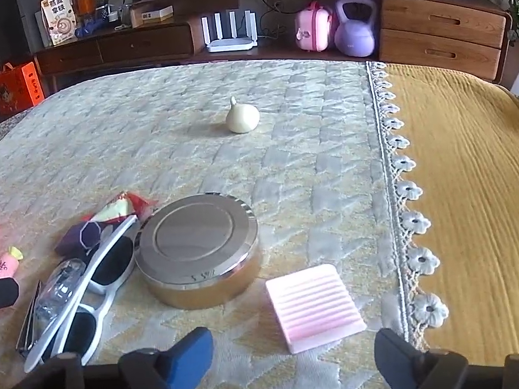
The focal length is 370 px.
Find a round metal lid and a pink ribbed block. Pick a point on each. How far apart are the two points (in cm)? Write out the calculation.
Round metal lid: at (198, 238), depth ≈ 20.3 cm
Pink ribbed block: at (316, 309), depth ≈ 19.1 cm
Gap across the image ≈ 7.6 cm
Depth gap = 20.3 - 19.1 = 1.2 cm
Distance = √(gap across the image² + depth gap²) = √(7.6² + 1.2²) = 7.7 cm
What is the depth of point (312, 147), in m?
0.308
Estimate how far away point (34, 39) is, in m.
1.570
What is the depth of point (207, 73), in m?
0.454
